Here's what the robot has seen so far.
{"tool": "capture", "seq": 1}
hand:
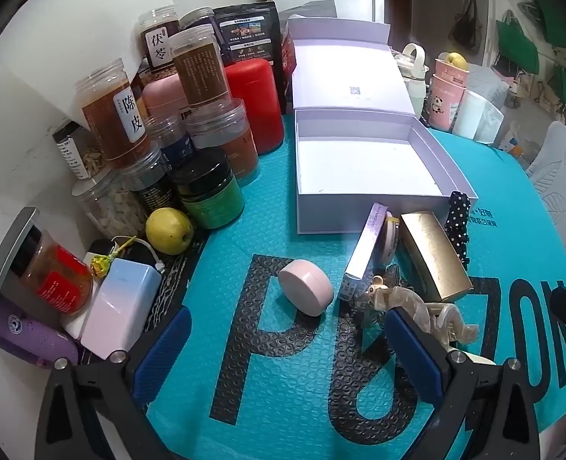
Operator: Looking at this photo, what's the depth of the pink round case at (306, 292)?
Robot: About 7.0 inches.
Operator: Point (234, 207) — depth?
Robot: About 10.9 inches.
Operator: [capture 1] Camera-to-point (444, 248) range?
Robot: About 7.7 inches.
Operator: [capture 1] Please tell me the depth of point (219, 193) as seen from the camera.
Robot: About 9.8 inches.
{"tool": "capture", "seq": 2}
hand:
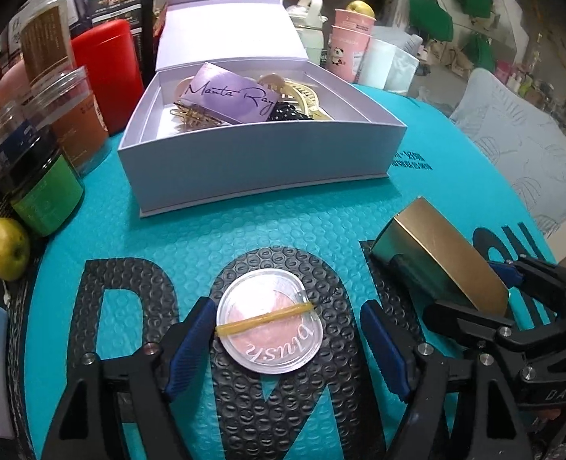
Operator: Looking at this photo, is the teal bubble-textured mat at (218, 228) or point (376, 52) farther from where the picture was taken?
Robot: Point (376, 52).
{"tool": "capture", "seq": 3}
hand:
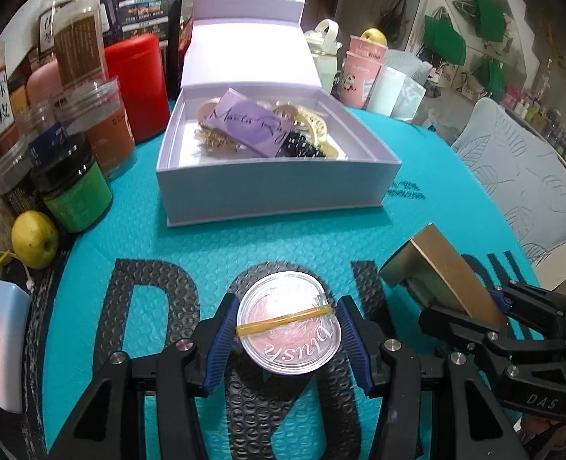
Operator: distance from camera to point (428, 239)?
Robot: About 5.0 inches.
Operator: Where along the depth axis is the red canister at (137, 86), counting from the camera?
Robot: About 8.6 inches.
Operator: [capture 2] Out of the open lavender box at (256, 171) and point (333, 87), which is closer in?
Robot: The open lavender box at (256, 171).
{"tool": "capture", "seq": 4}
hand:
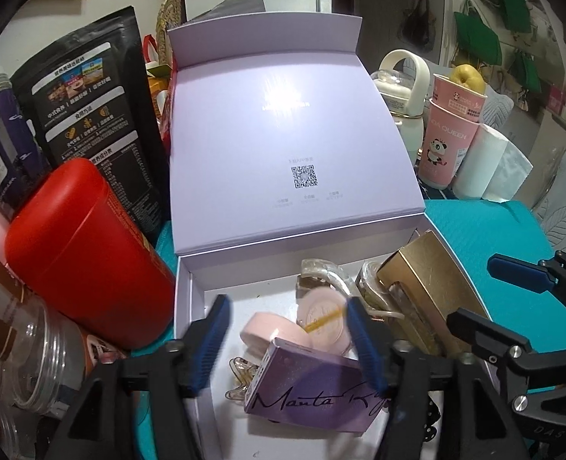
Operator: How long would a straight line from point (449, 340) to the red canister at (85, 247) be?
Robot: About 9.2 inches.
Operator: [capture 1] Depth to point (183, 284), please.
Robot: About 9.5 inches.
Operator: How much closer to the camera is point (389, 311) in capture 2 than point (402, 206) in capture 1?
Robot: 3.9 inches.
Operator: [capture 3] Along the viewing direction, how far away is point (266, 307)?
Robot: About 4.5 inches.
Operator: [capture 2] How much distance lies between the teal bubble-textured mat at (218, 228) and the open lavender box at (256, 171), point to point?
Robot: About 1.9 inches.
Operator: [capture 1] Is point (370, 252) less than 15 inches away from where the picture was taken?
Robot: Yep.
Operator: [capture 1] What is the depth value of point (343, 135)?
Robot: About 15.5 inches.
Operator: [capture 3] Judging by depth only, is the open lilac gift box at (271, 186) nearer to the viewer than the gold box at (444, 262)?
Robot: Nope.
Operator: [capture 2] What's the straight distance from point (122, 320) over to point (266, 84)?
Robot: About 11.0 inches.
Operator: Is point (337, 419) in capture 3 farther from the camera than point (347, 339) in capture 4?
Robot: Nope.
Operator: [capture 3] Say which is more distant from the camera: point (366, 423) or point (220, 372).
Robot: Point (366, 423).
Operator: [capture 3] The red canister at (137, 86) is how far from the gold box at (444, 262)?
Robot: About 14.3 inches.
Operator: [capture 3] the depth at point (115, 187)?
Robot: About 8.4 inches.
